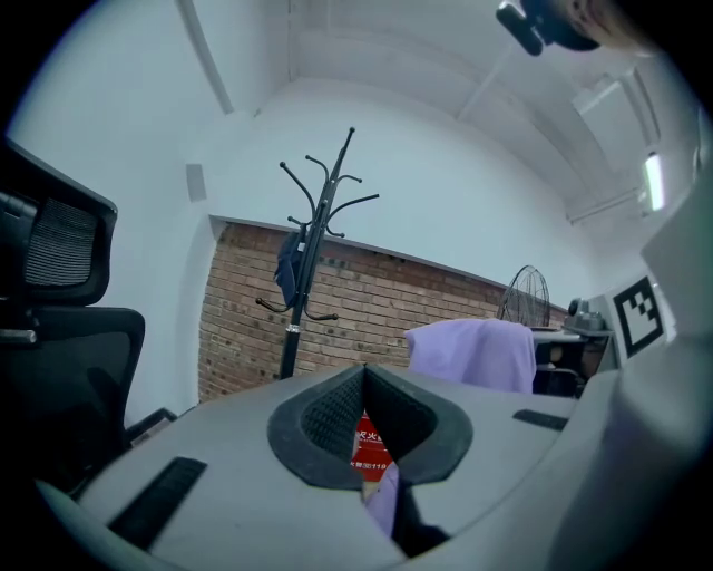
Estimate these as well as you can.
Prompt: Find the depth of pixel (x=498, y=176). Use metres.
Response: about 1.076 metres

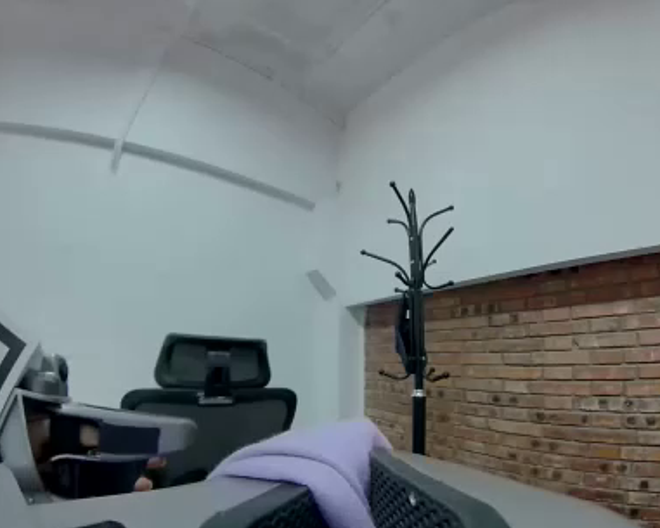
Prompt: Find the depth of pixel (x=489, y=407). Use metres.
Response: about 0.875 metres

